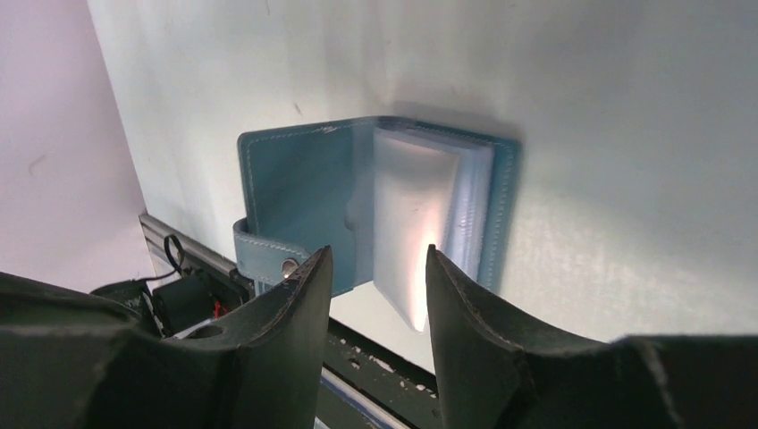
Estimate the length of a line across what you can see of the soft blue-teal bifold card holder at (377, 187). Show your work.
Physical size ≈ 12.5 cm
Opposite edges: (244, 196), (507, 238)
Size in the image = sqrt((507 - 244)^2 + (238 - 196)^2) = 266 px
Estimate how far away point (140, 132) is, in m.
0.55
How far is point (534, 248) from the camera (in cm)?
17.6
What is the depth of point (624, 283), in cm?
15.2
